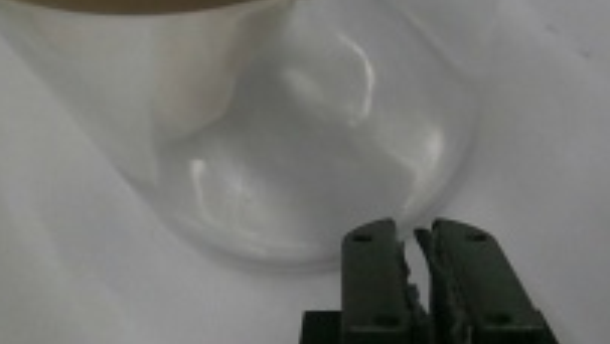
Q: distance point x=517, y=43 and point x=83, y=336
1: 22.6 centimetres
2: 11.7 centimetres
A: 2
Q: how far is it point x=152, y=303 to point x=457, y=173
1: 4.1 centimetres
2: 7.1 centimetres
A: 2
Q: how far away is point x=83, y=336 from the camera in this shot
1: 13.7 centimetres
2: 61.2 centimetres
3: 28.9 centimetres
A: 1
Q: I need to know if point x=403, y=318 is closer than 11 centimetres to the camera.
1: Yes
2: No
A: 1
